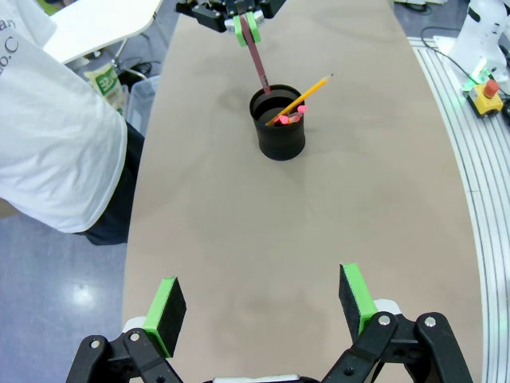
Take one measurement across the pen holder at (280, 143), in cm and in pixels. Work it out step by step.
Real size ≈ 12.5 cm
Edge pixels: (272, 85), (284, 159)
Size in pixels = sqrt((284 - 272)^2 + (159 - 85)^2) = 75 px
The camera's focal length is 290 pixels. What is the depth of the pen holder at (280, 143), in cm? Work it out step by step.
Distance from the camera = focal length * real size / size in pixels = 290 * 12.5 / 75 = 48.3 cm
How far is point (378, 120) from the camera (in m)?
0.492
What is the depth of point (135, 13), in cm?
79.2
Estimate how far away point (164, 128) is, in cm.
56.3
